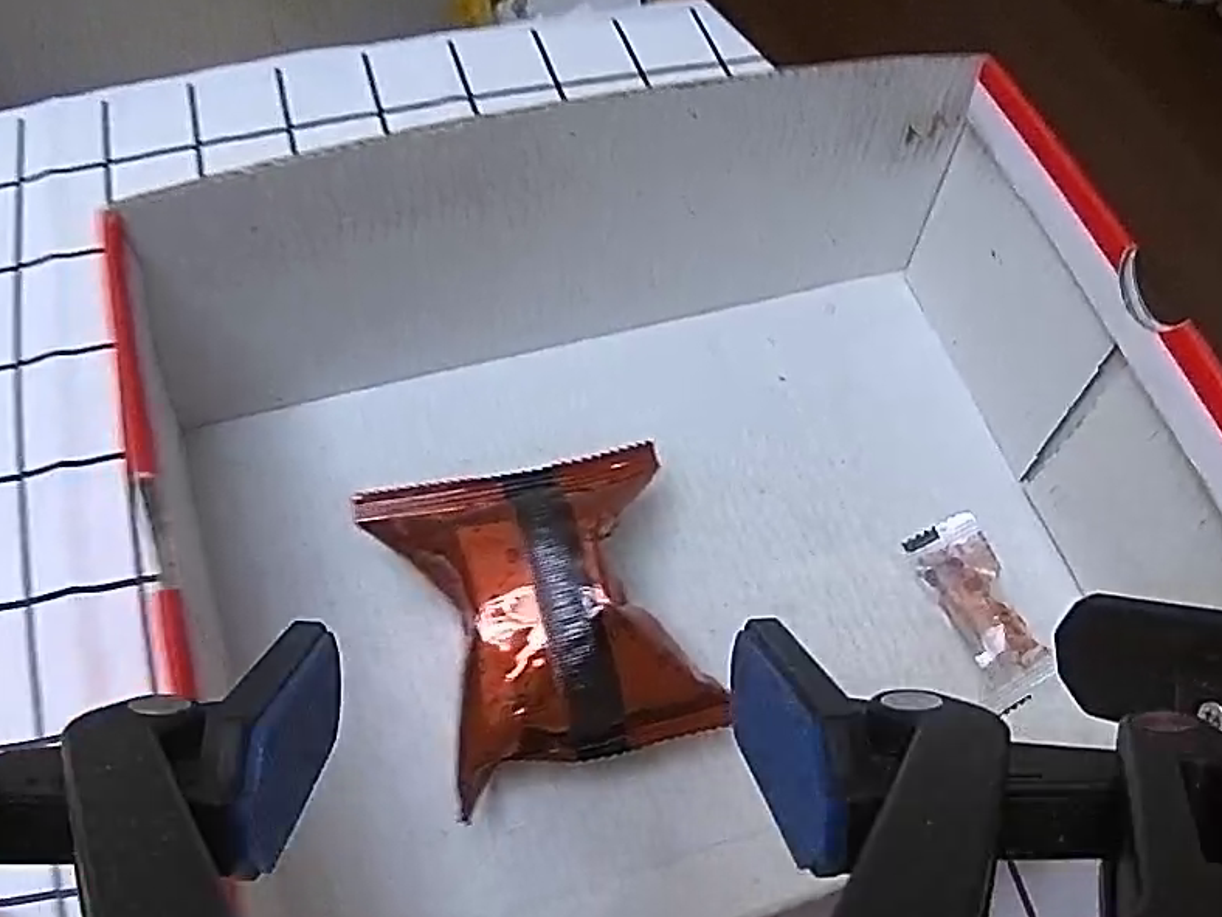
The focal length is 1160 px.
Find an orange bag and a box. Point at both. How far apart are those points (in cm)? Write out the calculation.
Orange bag: at (540, 615), depth ≈ 29.0 cm
Box: at (520, 221), depth ≈ 34.8 cm
Offset in the image plane ≈ 10.7 cm
Depth offset = 34.8 − 29.0 = 5.8 cm
Straight-line distance = √(offset in the image plane² + depth offset²) = √(10.7² + 5.8²) = 12.2 cm
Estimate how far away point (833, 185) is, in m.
0.379
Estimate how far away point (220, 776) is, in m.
0.097
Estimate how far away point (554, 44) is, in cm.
50.3
